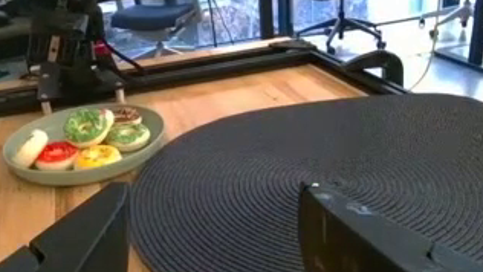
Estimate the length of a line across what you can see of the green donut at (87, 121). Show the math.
Physical size ≈ 5.0 cm
Opposite edges: (64, 135), (104, 115)
Apparent size = √((104 − 64)² + (135 − 115)²) = 45 px
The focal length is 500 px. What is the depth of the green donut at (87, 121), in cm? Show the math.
Distance from the camera = focal length × physical size ÷ apparent size = 500 × 5.0 ÷ 45 = 55.6 cm
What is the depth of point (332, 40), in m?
3.577
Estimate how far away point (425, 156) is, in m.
0.474
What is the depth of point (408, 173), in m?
0.450
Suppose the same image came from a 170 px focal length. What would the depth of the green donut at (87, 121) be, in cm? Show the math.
Distance from the camera = focal length × physical size ÷ apparent size = 170 × 5.0 ÷ 45 = 18.9 cm
